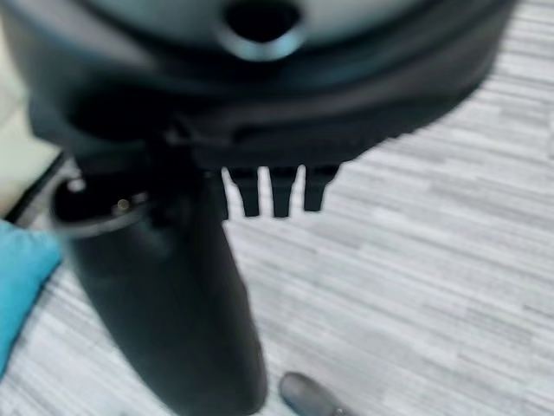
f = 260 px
From the camera's point of view, which is nearer: the surface at (313,389) or the surface at (157,328)? Use a full sentence. -> In this photo, of the surface at (313,389) and the surface at (157,328), the one closer to the camera is the surface at (157,328).
Quick one: the surface at (429,367) nearer the lens than the surface at (403,183)? -> yes
So how far away from us is the surface at (339,395) in this picture? (Unit: cm) Use a full sentence. -> From the look of it, the surface at (339,395) is 53.5cm from the camera.
Compute the norm of the vector from the surface at (249,162) to the surface at (97,231). (Unit: cm) Use a full sentence. -> The Euclidean distance from the surface at (249,162) to the surface at (97,231) measures 3.9cm.
The surface at (97,231) — depth? (Unit: cm) Tell me briefly. -> The camera depth at the surface at (97,231) is 6.0cm.
Along the viewing direction, how far away is the surface at (249,162)? (Unit: cm) Use a full sentence. -> The surface at (249,162) has a depth from the camera of 6.9cm.
